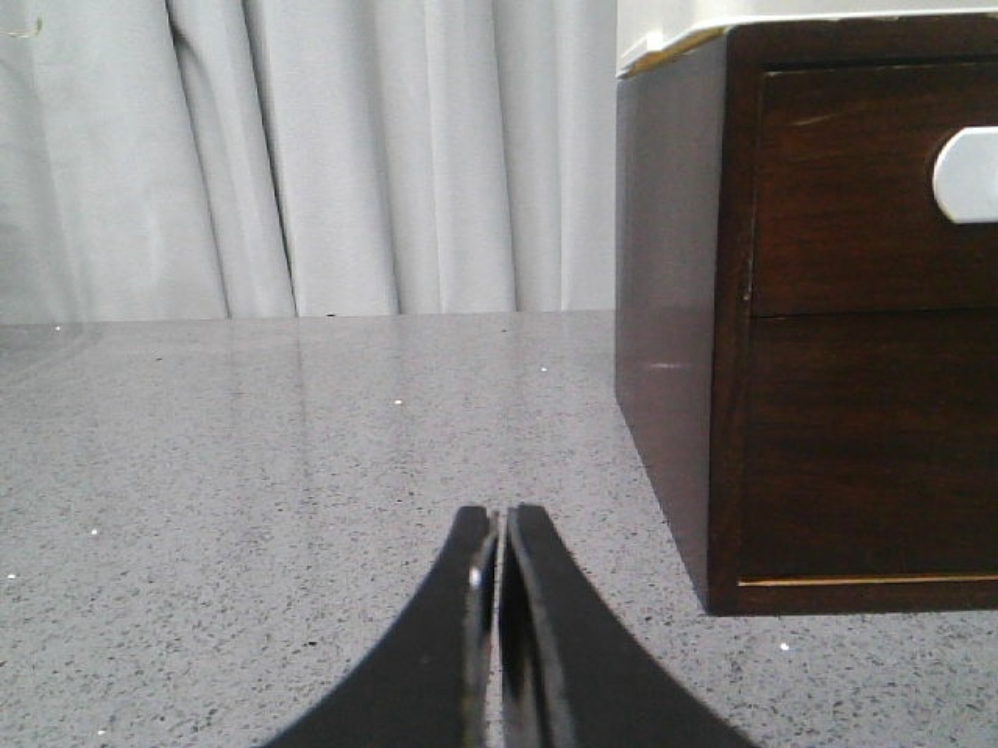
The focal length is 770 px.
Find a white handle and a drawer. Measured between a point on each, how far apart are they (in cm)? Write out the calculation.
White handle: pixel (964, 175), depth: about 24.6 cm
Drawer: pixel (853, 234), depth: about 25.6 cm
Difference across the image: about 3.5 cm
Depth difference = 25.6 - 24.6 = 1.0 cm
Straight-line distance = sqrt(difference across the image^2 + depth difference^2) = sqrt(3.5^2 + 1.0^2) = 3.6 cm
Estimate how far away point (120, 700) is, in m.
0.265
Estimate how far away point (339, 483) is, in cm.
41.9
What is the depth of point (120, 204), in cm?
76.8
